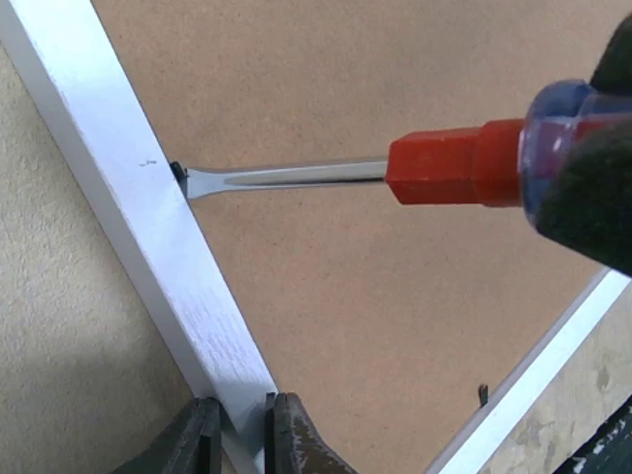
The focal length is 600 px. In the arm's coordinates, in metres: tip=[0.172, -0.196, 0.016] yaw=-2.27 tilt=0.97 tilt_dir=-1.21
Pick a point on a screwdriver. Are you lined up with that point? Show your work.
Screwdriver: pixel (489, 165)
Going straight down, the gripper lands at: (238, 405)
Gap right in the picture ≈ -0.013 m, ignoring height (the point only appears right of the landing spot because of the viewpoint)
Gap up in the picture ≈ 0.045 m
Picture right, in the arm's axes = (cos(yaw), sin(yaw)) = (cos(-2.27), sin(-2.27)) = (-0.644, -0.765)
Picture up, in the arm's axes = (-sin(yaw), cos(yaw)) = (0.765, -0.644)
Move = gap right × picture right + gap up × picture up = -0.013 × (-0.644, -0.765) + 0.045 × (0.765, -0.644) = (0.043, -0.019) m
Goal = tip + move = (0.172, -0.196) + (0.043, -0.019) = (0.215, -0.215) m
Length of the move = √(0.043² + (-0.019)²) = 0.047 m
Lined up (within 0.02 m)? 0.047 ≥ 0.02, so no
